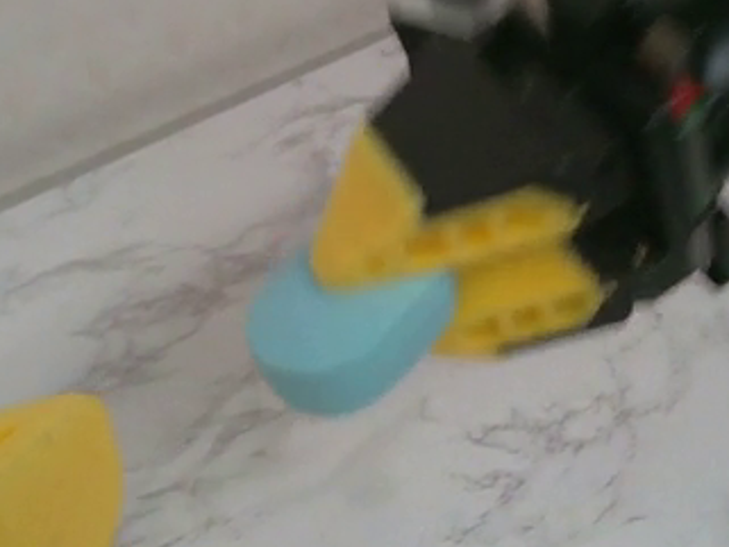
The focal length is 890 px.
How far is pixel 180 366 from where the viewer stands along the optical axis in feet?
1.602

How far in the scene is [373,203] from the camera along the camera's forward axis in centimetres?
21.4

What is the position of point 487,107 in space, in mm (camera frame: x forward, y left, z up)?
(211, -30, 40)

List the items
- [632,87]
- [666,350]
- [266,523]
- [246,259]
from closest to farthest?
[632,87] < [266,523] < [666,350] < [246,259]

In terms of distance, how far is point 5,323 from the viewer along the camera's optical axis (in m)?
0.514

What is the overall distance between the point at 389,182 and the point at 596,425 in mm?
284

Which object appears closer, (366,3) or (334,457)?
(334,457)

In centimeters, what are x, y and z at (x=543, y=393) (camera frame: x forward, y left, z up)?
(46.8, -9.5, -6.2)

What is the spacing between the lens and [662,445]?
1.450 feet

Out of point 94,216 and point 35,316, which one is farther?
point 94,216

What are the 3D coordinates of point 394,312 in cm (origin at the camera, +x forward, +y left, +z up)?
(21.8, -0.8, -0.9)

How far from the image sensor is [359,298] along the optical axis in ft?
0.727

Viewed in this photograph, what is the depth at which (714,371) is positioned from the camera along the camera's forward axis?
0.476 metres

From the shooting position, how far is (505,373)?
48.0 cm

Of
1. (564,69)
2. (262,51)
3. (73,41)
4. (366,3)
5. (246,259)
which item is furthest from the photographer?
(366,3)

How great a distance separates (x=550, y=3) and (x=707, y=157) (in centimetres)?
5.3

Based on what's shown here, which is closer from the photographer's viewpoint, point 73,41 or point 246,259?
point 246,259

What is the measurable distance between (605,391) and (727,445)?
0.066 m

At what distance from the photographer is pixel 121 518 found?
0.436m

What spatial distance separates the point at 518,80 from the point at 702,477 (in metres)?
0.285

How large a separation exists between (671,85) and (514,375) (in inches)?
12.08

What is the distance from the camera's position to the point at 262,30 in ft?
2.339

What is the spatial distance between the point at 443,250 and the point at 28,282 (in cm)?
39.3
